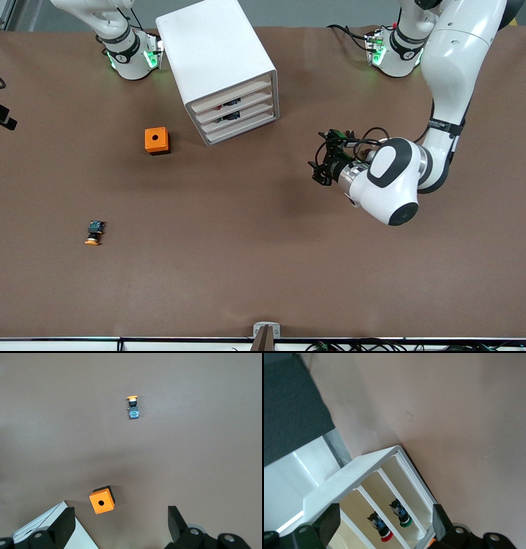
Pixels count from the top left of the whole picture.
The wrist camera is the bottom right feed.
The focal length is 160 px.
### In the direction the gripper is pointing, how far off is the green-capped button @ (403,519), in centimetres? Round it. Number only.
27

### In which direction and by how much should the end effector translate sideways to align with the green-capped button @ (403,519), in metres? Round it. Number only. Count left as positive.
-0.03

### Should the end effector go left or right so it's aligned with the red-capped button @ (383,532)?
left

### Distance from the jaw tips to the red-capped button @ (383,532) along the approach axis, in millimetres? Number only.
247

